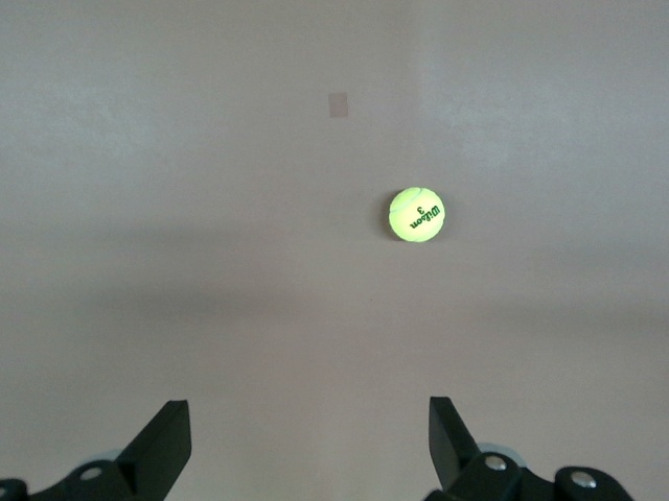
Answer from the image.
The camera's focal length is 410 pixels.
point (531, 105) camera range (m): 0.515
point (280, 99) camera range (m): 0.512
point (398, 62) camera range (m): 0.504
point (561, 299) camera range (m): 0.565
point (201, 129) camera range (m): 0.518
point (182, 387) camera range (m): 0.587
